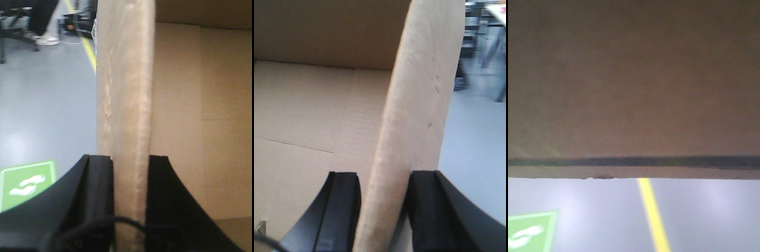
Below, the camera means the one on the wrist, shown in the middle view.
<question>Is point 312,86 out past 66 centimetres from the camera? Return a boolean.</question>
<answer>False</answer>
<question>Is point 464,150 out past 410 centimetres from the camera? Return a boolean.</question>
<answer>False</answer>
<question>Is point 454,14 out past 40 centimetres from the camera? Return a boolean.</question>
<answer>False</answer>
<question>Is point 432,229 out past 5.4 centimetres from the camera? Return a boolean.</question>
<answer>True</answer>
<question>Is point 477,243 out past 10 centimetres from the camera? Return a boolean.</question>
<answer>False</answer>
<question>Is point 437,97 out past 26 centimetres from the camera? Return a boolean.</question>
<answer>False</answer>
